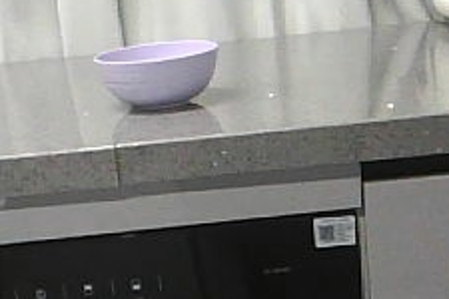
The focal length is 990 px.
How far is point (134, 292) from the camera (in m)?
0.98
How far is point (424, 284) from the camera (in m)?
0.98
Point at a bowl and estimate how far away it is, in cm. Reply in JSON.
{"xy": [148, 74], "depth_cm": 100.8}
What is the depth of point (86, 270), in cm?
97.3
